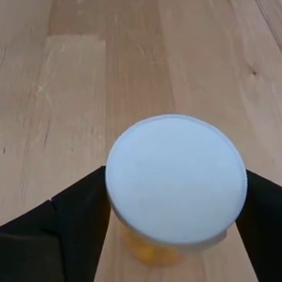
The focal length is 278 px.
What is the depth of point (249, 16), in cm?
24.7
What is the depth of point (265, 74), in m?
0.21
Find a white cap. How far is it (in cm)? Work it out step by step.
Position in the image: (175, 184)
Opposite edges: (155, 117), (198, 250)
Size in the image = √((198 - 155)² + (250 - 117)²) = 140 px
True size ≈ 4.4 cm
Depth = focal length · true size / size in the image = 278 · 4.4 / 140 = 8.7 cm
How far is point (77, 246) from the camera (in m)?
0.07
